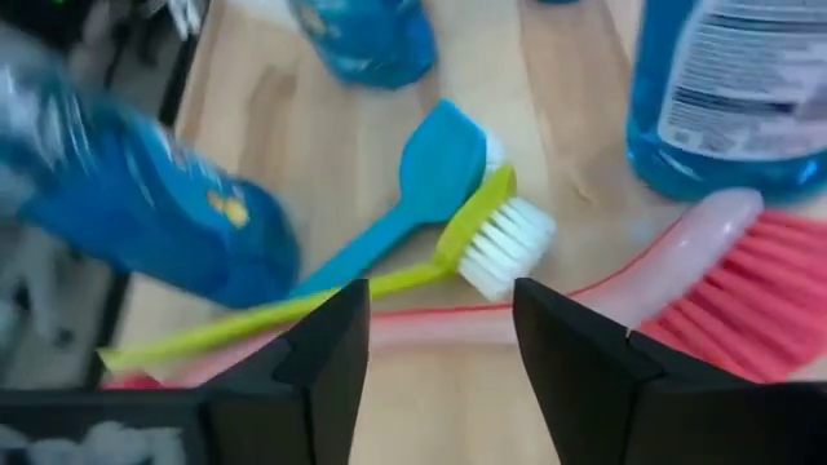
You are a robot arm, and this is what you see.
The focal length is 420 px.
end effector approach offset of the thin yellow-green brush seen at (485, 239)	0.03m
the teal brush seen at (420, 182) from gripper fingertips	0.08m
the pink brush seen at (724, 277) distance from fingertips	0.09m
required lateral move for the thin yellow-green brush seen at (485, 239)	Right
